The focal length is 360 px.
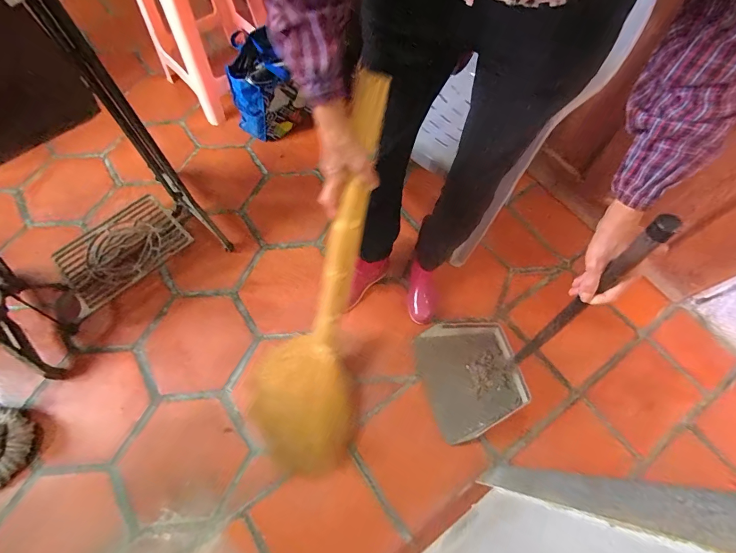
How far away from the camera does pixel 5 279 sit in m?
0.817

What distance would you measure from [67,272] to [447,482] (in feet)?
3.585

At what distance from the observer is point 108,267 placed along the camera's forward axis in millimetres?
967

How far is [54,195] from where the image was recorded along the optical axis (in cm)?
108.1

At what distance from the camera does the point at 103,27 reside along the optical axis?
1181 mm

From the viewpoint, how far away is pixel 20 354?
827mm

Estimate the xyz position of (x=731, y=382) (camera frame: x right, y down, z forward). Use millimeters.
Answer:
(903, 263, 896)

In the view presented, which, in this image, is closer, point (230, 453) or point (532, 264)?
point (230, 453)

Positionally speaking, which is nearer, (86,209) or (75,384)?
(75,384)

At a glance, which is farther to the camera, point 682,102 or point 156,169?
point 156,169

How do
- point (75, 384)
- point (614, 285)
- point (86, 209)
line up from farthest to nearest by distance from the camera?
point (86, 209) → point (75, 384) → point (614, 285)

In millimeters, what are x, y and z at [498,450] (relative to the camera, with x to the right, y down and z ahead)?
(303, 402, 835)

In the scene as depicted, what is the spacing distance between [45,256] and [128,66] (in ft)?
2.489

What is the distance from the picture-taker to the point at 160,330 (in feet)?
3.095

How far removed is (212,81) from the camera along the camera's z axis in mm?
1153

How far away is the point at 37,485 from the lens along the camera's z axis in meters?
0.777

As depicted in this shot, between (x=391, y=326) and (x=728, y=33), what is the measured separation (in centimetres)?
80.4

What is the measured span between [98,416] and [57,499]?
0.171 m

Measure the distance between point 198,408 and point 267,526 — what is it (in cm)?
30.7

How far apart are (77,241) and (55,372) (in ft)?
1.170

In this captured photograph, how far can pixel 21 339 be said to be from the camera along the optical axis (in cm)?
84.8

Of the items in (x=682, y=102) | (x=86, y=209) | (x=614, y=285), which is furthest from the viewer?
(x=86, y=209)

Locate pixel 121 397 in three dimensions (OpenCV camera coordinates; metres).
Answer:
(-0.593, 0.291, 0.868)
